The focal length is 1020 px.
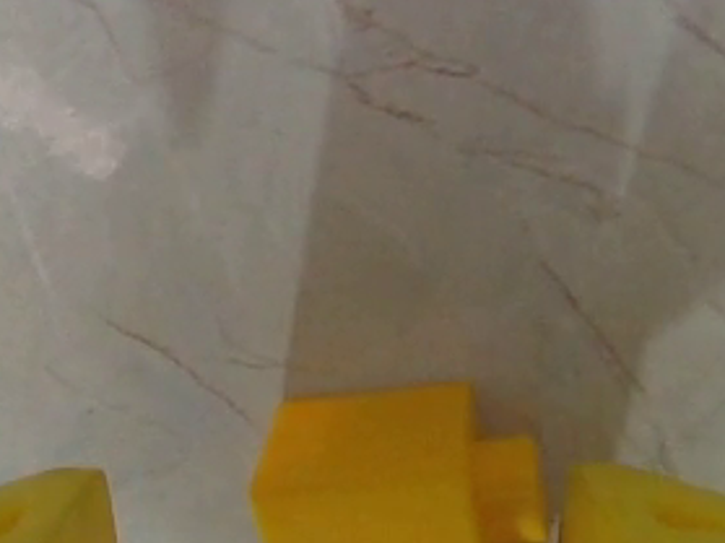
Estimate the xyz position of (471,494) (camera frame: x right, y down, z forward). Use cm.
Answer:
(0.9, 1.9, 9.0)

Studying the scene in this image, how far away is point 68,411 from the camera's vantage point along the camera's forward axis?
10.9cm

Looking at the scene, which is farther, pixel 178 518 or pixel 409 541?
pixel 178 518

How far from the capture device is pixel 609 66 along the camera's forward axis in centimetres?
8.7

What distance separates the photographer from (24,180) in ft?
0.323

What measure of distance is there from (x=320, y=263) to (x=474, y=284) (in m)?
0.015

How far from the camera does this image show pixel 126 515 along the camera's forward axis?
0.371 feet

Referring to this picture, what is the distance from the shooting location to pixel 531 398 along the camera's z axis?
10.1 centimetres

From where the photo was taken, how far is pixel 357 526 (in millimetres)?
92

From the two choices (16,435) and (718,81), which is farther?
(16,435)

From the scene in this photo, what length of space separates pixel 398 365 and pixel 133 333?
0.088 feet

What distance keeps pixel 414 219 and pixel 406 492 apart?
0.024 m

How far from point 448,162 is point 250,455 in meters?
0.038

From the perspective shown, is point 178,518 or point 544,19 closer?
point 544,19

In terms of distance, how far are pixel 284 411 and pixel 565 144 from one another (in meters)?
0.038

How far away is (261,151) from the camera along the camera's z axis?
0.094 meters

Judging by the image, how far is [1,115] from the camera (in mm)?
96

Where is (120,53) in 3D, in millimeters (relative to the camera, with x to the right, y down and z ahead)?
(-22, -20, 92)

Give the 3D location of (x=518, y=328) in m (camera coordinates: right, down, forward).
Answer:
(0.015, 0.005, 0.098)

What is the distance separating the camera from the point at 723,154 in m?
0.089
